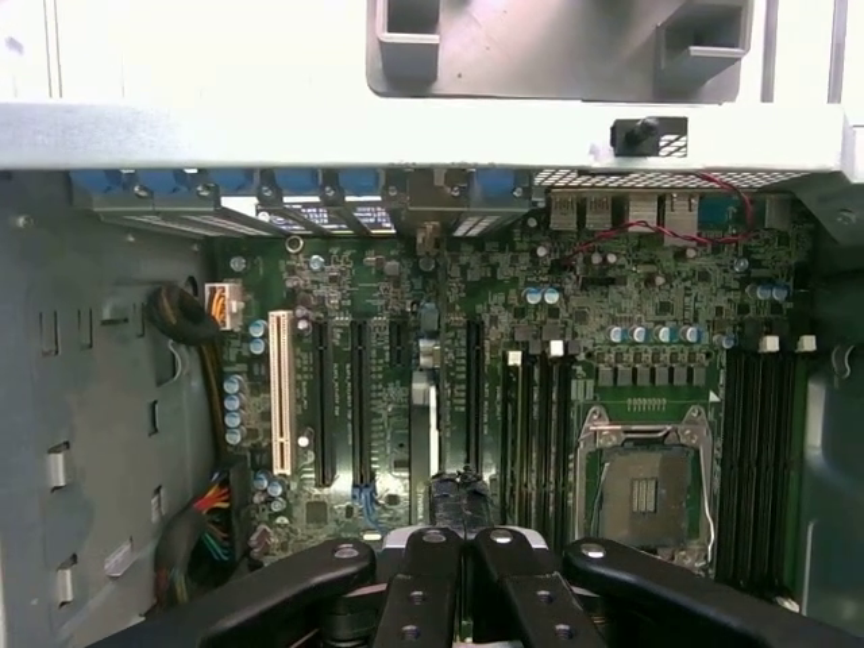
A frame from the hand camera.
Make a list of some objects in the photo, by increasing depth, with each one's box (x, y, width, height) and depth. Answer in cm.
1. white PCI slot: [269, 310, 25, 165], 27.1 cm
2. blue capacitor: [248, 320, 19, 18], 27.8 cm
3. blue capacitor: [223, 374, 21, 20], 27.9 cm
4. blue capacitor: [223, 394, 20, 18], 27.9 cm
5. blue capacitor: [224, 412, 19, 16], 28.0 cm
6. black memory slot: [498, 354, 22, 171], 28.0 cm
7. black memory slot: [312, 321, 24, 166], 28.0 cm
8. blue capacitor: [224, 427, 20, 19], 28.1 cm
9. blue capacitor: [608, 327, 17, 16], 28.1 cm
10. blue capacitor: [771, 284, 19, 18], 28.2 cm
11. black memory slot: [464, 320, 21, 155], 28.2 cm
12. black memory slot: [514, 356, 21, 172], 28.4 cm
13. blue capacitor: [252, 471, 19, 20], 28.4 cm
14. black memory slot: [350, 320, 23, 165], 28.5 cm
15. black memory slot: [532, 355, 23, 184], 29.0 cm
16. green computer motherboard: [215, 209, 596, 371], 29.1 cm
17. black memory slot: [547, 360, 27, 192], 29.6 cm

